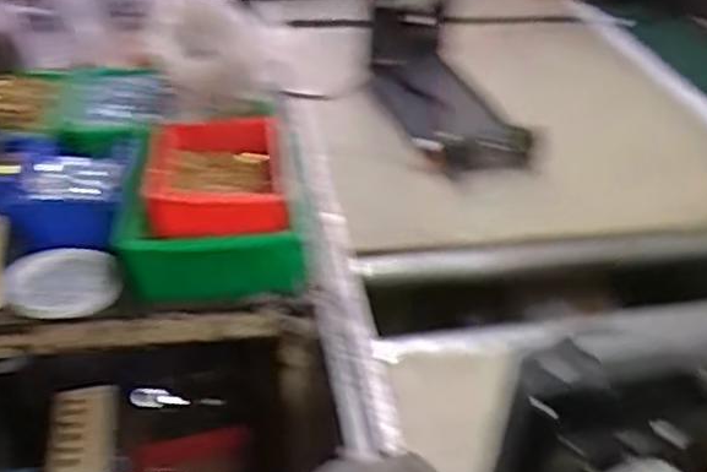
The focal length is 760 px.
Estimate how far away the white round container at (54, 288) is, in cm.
75.7
